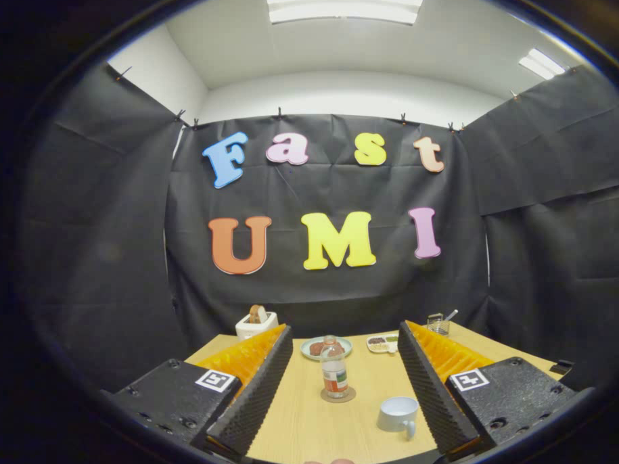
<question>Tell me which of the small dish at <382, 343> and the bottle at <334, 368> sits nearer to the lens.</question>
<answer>The bottle.</answer>
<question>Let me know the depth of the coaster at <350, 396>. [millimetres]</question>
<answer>421 mm.</answer>
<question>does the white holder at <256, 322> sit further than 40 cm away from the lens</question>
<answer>Yes.</answer>
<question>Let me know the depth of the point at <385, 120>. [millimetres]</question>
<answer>1237 mm.</answer>
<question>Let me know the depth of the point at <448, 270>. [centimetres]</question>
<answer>100.3 cm.</answer>
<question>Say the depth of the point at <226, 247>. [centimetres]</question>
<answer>101.5 cm.</answer>
